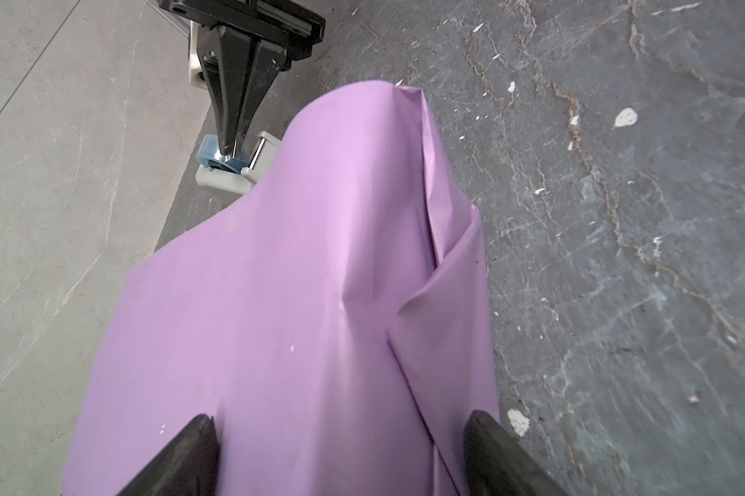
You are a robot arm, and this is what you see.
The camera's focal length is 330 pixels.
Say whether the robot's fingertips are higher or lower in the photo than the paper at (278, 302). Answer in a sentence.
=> In the photo, the robot's fingertips appear lower than the paper at (278, 302).
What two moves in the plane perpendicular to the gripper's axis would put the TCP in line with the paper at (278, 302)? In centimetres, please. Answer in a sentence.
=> To center the paper at (278, 302) on the tool axis, the gripper moves 1.7 centimetres left and 3.4 centimetres up.
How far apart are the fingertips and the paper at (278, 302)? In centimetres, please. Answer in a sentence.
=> The paper at (278, 302) is located 4.1 centimetres from the end effector's fingertips.
